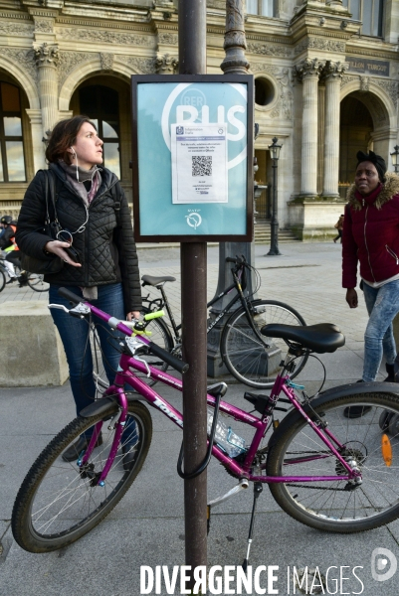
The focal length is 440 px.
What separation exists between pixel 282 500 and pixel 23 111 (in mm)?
26011

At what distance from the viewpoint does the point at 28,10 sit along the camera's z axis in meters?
18.4

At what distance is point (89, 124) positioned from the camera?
2.52 m

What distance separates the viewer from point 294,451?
2203mm

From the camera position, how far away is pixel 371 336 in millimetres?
3477

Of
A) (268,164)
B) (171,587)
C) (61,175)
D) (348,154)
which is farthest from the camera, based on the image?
(348,154)

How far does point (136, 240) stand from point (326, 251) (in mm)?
17134

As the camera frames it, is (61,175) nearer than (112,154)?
Yes

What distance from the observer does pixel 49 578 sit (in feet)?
6.42

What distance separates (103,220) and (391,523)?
7.46ft

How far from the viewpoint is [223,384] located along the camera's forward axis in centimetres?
204

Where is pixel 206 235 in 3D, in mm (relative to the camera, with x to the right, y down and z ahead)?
(23, -204, 1446)

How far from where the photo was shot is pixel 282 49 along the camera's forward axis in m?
22.5

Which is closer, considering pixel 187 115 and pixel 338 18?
pixel 187 115

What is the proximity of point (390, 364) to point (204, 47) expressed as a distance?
3.29m

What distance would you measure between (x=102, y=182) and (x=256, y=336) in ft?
7.37

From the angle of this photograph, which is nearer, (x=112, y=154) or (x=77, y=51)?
(x=77, y=51)

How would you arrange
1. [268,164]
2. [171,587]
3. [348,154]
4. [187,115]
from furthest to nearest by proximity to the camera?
[348,154]
[268,164]
[171,587]
[187,115]

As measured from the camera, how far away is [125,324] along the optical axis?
2025 mm

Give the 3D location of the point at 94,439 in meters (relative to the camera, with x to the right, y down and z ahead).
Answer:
(-0.52, 0.70, 2.17)

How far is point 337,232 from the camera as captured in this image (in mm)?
22141

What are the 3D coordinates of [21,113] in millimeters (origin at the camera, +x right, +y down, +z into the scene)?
(-9533, -9879, 23562)

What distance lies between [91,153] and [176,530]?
2.08 metres
